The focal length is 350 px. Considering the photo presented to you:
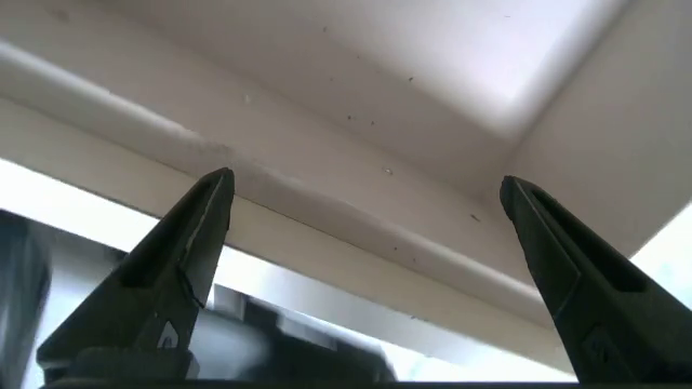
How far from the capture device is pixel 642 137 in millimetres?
199

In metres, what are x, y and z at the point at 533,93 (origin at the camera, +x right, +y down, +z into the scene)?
(0.146, -0.078, 0.271)

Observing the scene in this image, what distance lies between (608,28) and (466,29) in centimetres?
9.9

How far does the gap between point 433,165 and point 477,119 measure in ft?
0.162

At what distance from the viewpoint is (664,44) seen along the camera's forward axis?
20.8 cm

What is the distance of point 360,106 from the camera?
262 mm

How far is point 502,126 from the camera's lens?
0.281 m

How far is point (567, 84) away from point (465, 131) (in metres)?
0.079

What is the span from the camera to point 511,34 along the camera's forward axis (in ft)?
0.829

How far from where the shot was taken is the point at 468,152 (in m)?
0.286

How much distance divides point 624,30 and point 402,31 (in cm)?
14.7

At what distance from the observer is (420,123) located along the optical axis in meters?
0.274

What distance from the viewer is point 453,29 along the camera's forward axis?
0.248 metres

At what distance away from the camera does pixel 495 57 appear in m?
0.259

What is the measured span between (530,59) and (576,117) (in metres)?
0.054

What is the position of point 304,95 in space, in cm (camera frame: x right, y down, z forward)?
(-2.9, -7.1, 25.4)

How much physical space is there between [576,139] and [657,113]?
4.6 cm

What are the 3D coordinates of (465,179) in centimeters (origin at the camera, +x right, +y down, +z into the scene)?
(9.9, -1.2, 29.0)
